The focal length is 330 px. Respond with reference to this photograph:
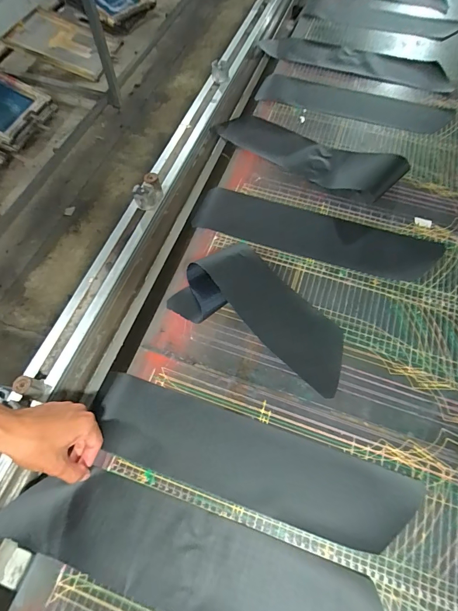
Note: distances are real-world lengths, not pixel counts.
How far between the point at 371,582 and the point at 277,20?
1.083 meters

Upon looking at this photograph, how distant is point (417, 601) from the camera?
0.377 meters

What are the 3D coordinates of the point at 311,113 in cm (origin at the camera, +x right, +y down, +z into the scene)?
(17.2, -40.3, 69.7)

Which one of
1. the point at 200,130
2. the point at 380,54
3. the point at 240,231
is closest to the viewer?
the point at 240,231

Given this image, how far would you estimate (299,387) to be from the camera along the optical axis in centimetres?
48.1

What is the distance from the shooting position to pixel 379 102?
714mm

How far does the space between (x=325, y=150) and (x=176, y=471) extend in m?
0.623

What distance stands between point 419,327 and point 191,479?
40.2 centimetres

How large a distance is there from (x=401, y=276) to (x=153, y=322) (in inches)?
16.27

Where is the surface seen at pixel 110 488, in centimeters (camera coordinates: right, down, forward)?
(-15.1, 23.3, 42.4)

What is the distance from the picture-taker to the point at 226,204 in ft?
2.016

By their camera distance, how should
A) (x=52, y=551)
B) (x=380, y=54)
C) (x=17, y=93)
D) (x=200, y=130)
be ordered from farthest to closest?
(x=17, y=93), (x=380, y=54), (x=200, y=130), (x=52, y=551)

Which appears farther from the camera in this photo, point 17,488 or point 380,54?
point 380,54

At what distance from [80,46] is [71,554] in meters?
2.213

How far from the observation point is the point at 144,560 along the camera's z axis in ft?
1.272

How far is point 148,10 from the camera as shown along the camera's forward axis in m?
1.624

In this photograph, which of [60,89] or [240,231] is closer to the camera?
[240,231]

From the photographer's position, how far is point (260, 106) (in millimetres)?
709

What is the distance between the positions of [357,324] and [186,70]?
5.699ft

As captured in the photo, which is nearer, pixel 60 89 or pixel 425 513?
pixel 425 513

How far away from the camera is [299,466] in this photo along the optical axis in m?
0.440

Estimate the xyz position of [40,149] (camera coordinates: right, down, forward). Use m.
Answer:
(-0.934, -0.773, 1.642)

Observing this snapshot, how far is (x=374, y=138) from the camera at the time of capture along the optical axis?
667mm
